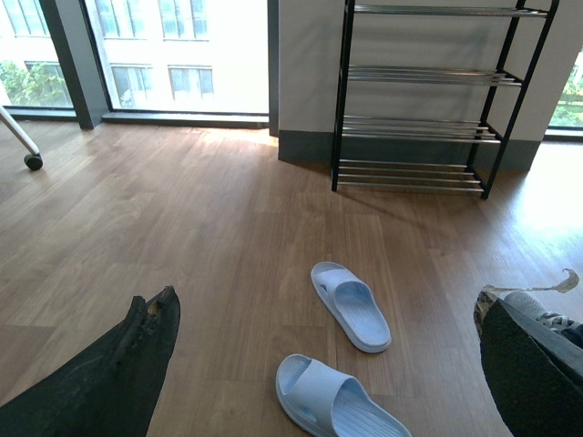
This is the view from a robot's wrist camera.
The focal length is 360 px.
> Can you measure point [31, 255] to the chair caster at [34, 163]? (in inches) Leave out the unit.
24.6
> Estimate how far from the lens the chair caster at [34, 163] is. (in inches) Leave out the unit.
53.7
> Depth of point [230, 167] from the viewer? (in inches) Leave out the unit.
53.3
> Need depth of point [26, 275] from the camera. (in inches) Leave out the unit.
33.7
